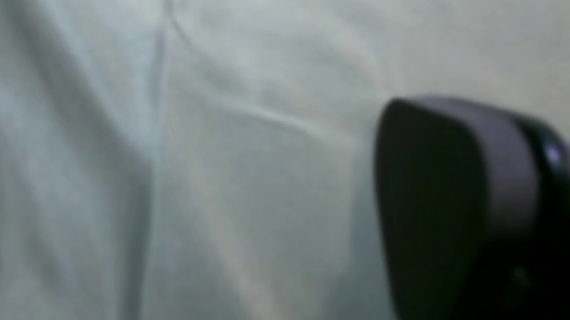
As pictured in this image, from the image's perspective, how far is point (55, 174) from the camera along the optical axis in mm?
221

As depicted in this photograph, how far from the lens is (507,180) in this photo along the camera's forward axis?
74 millimetres

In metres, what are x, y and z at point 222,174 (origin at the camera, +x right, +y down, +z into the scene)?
(-0.026, 0.006, 0.243)

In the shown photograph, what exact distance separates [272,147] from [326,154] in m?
0.024

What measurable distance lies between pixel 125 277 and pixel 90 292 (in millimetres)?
14

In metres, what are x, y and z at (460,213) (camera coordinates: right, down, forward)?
(0.022, 0.007, 0.080)

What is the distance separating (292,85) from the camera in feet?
0.862

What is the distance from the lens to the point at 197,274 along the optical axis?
0.231 meters

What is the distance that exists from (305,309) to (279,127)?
77 mm

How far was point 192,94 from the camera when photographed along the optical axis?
0.810 ft

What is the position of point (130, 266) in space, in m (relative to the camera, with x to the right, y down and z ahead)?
(-0.060, 0.042, 0.223)

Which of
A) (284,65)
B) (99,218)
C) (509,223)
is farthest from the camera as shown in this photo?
(284,65)

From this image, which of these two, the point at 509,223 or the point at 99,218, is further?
the point at 99,218

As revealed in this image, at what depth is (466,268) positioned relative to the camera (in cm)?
7.8

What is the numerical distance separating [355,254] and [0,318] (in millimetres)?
144

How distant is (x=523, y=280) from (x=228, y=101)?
186mm

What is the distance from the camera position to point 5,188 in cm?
21.4

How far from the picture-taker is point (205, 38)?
25.6 centimetres

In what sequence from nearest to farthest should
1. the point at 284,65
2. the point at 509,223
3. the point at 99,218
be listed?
the point at 509,223 → the point at 99,218 → the point at 284,65

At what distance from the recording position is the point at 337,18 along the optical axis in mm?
279

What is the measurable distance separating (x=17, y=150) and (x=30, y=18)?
5.7 centimetres

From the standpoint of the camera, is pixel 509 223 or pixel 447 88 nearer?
pixel 509 223

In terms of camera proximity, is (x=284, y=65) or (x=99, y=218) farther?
(x=284, y=65)
